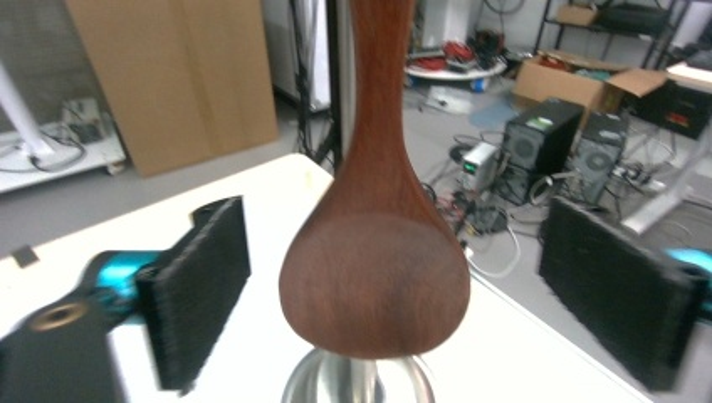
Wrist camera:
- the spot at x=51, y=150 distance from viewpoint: 176 cm.
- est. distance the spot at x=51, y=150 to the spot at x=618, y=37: 333 cm.
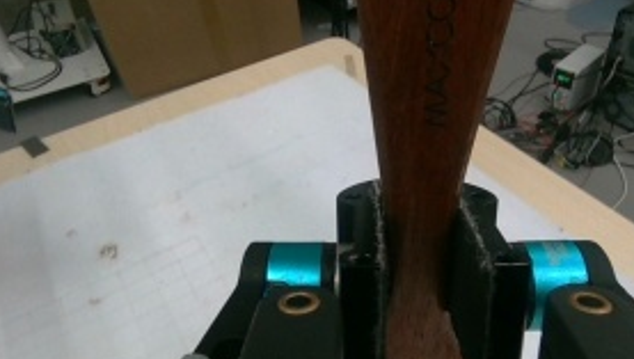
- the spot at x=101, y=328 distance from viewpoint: 40 cm.
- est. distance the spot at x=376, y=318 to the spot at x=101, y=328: 38 cm.
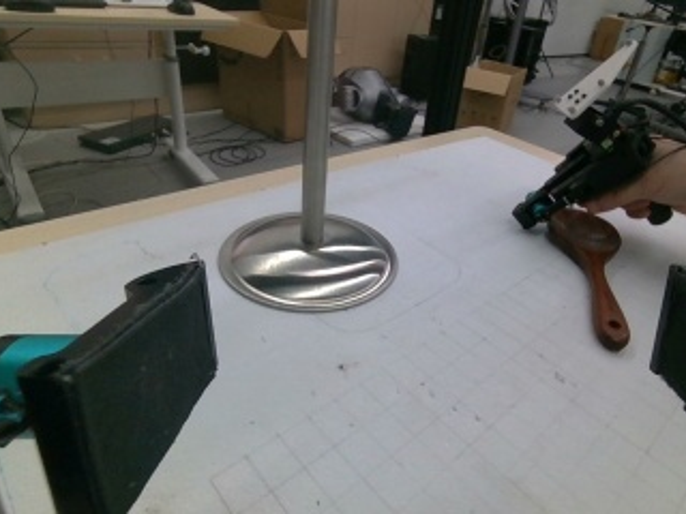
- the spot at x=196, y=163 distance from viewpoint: 191 cm.
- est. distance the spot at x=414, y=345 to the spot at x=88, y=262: 26 cm.
